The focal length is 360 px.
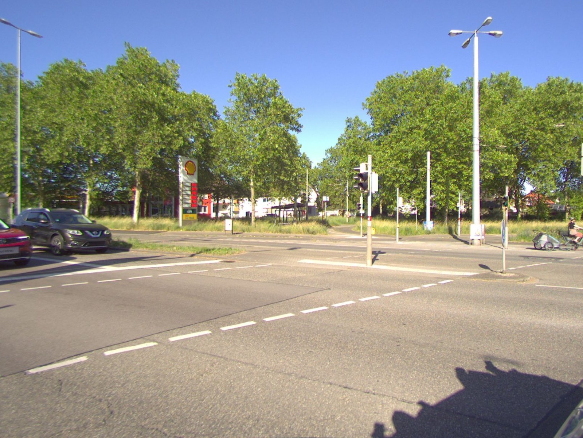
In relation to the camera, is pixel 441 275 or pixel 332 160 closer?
pixel 441 275

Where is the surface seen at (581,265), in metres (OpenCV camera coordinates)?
(9.22, 1.44, 11.09)

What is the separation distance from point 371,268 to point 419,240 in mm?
15989

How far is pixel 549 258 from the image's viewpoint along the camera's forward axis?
13.3 m

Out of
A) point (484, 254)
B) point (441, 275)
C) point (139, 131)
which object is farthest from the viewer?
point (139, 131)

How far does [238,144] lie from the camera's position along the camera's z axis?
32236mm

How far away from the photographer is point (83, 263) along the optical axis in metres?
11.4

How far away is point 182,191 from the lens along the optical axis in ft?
117

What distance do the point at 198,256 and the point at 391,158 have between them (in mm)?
32887

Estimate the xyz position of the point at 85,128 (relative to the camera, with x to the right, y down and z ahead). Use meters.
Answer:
(-17.43, -7.37, 31.44)

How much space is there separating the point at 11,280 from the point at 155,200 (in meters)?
47.5

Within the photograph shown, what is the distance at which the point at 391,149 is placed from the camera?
42243 mm

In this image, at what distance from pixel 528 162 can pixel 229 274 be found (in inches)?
1871

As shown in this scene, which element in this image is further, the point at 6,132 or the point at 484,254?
the point at 6,132

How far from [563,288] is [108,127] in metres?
35.3

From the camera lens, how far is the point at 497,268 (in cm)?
1045

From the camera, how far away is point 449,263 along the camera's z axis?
1148cm

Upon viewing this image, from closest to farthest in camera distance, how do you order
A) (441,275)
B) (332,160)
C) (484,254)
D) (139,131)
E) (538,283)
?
(538,283) < (441,275) < (484,254) < (139,131) < (332,160)

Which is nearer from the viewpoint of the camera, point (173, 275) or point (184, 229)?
point (173, 275)

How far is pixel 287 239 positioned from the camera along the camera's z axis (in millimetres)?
24630

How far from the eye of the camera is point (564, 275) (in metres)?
9.12

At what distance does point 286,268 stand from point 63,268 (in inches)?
246

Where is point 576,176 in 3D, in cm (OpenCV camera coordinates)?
(4632, -656, 5639)
